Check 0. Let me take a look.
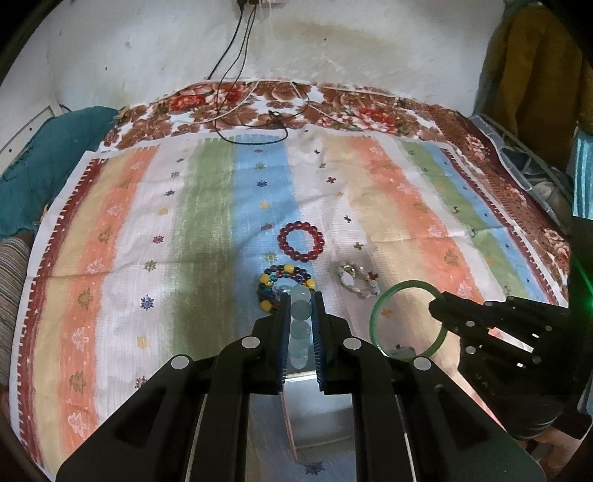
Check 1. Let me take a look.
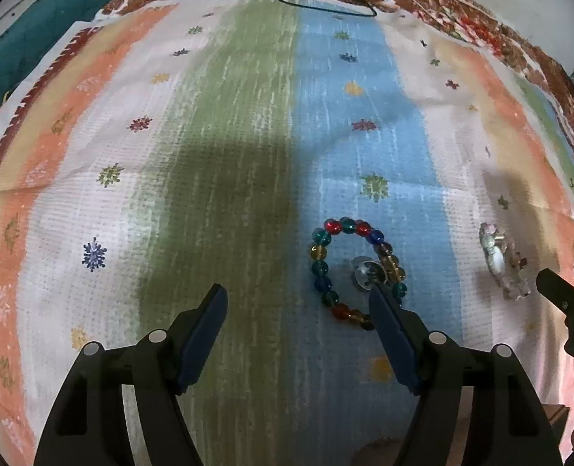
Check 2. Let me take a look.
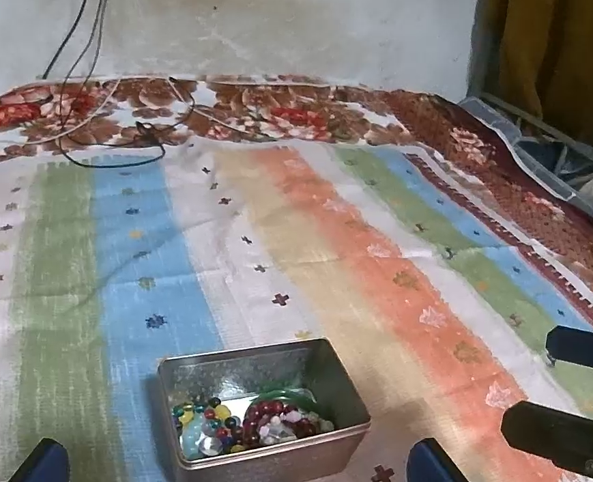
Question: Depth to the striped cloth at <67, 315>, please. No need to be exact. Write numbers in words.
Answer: Thirty-nine centimetres

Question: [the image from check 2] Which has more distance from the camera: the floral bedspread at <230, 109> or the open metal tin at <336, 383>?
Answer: The floral bedspread

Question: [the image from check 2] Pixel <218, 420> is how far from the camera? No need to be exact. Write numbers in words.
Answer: Thirty-two centimetres

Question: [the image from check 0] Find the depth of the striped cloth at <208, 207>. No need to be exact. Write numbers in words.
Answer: Thirty-eight centimetres

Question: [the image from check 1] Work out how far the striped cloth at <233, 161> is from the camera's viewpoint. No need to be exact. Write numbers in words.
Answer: Sixteen centimetres

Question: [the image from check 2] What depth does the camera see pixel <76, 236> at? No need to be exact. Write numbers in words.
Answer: Fifty-one centimetres

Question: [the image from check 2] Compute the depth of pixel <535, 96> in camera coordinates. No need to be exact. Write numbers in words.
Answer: One hundred sixteen centimetres

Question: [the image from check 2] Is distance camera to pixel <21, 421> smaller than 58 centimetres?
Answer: Yes

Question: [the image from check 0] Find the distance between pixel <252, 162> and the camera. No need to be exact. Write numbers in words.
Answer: Forty-eight centimetres

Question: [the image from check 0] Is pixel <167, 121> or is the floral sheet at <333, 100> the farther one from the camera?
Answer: The floral sheet at <333, 100>

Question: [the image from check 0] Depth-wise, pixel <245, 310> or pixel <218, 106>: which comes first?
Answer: Pixel <245, 310>

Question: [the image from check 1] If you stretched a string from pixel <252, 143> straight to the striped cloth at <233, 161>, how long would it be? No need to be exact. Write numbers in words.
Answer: Two centimetres

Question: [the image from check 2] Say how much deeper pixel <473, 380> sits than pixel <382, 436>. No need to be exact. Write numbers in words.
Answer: Nine centimetres

